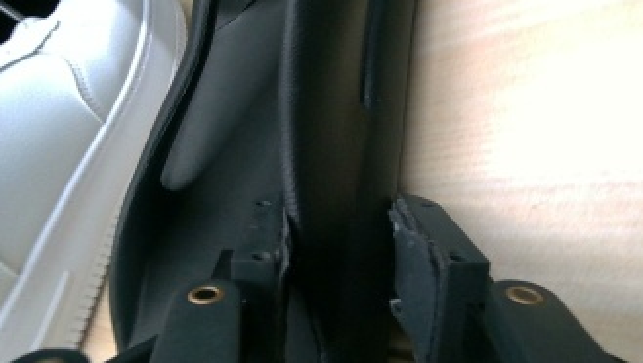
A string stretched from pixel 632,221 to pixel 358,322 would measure 6.2 centimetres.
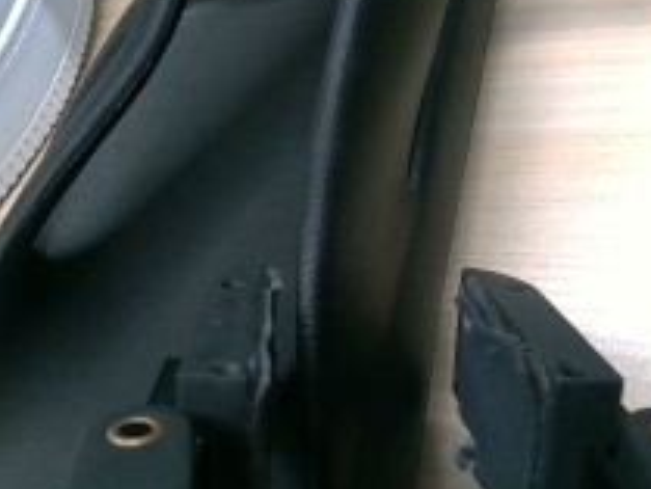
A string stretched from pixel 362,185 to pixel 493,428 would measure 3.4 centimetres.
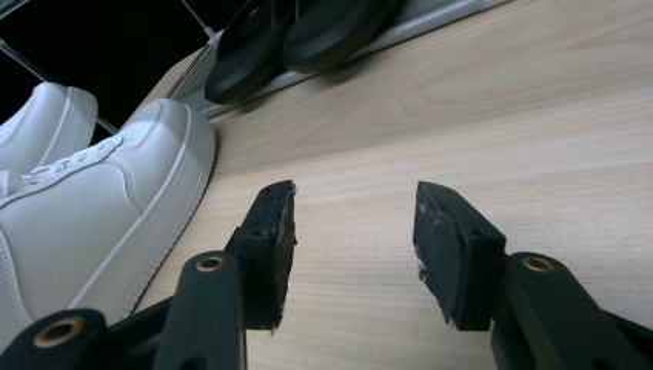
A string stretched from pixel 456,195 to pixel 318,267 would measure 8.5 centimetres.
